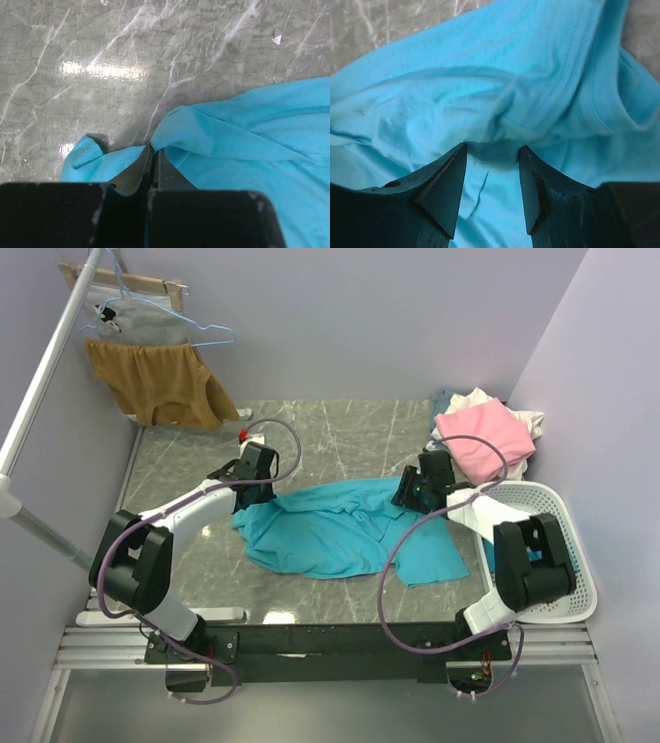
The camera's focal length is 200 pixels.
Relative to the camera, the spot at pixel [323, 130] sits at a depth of 21.3 centimetres.
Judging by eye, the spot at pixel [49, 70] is 19.7 centimetres from the camera.
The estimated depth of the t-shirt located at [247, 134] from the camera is 20.8 centimetres.
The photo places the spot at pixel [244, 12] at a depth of 20.0 centimetres.
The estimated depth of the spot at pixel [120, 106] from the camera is 20.7 centimetres.
